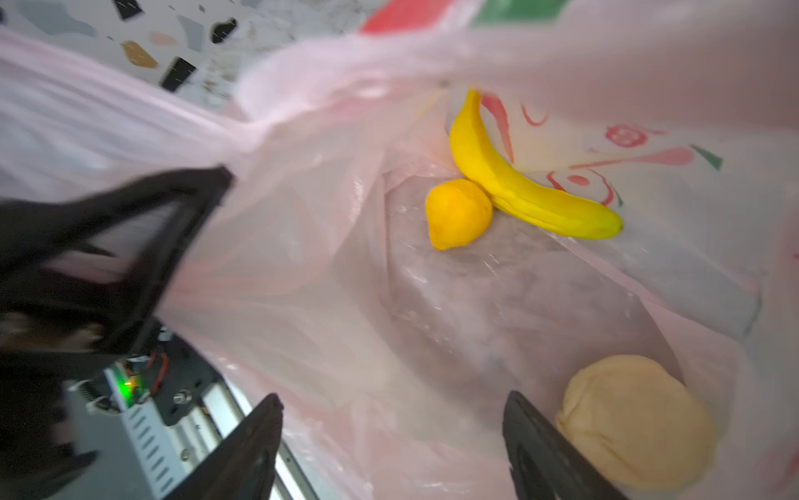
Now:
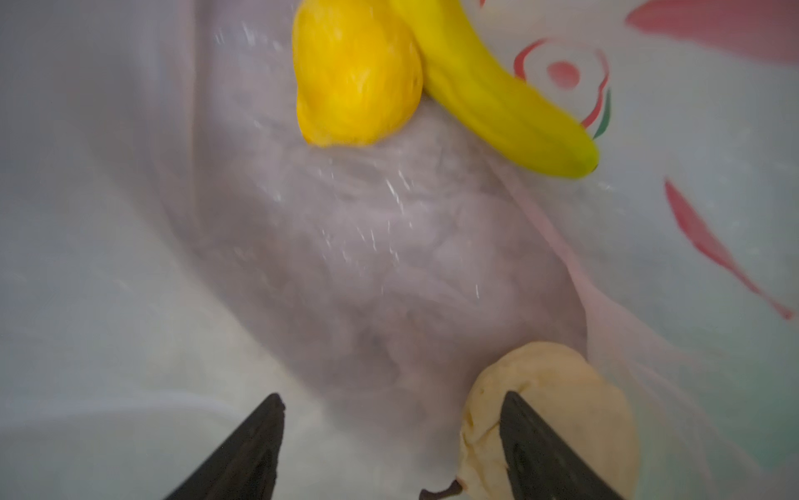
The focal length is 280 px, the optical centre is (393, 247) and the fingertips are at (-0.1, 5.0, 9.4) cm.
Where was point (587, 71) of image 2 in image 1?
[590, 177]
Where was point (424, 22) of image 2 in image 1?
[487, 180]
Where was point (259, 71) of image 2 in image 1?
[408, 224]
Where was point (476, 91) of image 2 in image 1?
[523, 204]
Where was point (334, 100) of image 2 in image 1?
[446, 228]
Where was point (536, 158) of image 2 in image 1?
[575, 231]
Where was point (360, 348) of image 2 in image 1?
[489, 367]
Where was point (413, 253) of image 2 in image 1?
[510, 300]
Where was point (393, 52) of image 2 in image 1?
[471, 201]
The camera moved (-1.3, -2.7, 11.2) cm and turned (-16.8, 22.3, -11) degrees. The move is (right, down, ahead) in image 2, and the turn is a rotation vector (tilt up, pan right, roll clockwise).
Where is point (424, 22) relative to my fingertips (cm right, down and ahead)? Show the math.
In image 1: (487, 180)
Lens distortion: small
With the camera's turn undone = (487, 180) rotated by (16.8, -22.3, 11) degrees = (398, 102)
Parallax in y = 102 − 22 = 80 px
Pixels from centre = 102 − 247 = -145 px
Depth = (focal length × move down − pixels from centre × move ahead) ÷ parallax = (280 × (-2.7) − (-145) × 11.2) ÷ 80 = (-756 − (-1624)) ÷ 80 = 868 ÷ 80 = 10.8 cm
Right of the camera ≈ 1.2 cm
Down from the camera ≈ -8.2 cm
Offset = (right, down, depth) − fingertips = (1.2, -8.2, 10.8) − (-0.1, 5.0, 9.4) = (1.3, -13.2, 1.4) cm
Is that point where the fingertips would close? no
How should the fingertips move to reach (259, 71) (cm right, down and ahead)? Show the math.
In image 1: (408, 224)
Lens distortion: small, but non-square pixels can throw off triangulation
Estimated depth ≈ 13.8 cm
Right of the camera ≈ -6.6 cm
Down from the camera ≈ -8.1 cm
Offset = (right, down, depth) − fingertips = (-6.6, -8.1, 13.8) − (-0.1, 5.0, 9.4) = (-6.5, -13.1, 4.4) cm
Is that point where the fingertips would close? no
